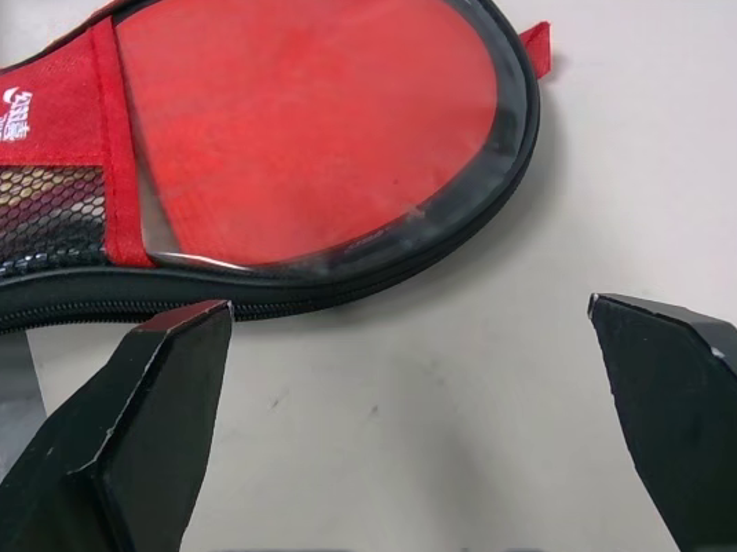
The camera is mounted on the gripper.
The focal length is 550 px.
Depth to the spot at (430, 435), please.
15.4 cm.
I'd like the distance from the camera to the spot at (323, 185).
17.9 cm.
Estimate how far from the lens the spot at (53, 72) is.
19.9 cm.
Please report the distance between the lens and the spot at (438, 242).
16.8 cm.
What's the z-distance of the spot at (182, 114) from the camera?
19.3 cm.
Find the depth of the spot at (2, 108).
19.0 cm.
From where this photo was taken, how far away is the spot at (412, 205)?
17.4 cm.
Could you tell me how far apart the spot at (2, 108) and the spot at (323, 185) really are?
12.3 cm.
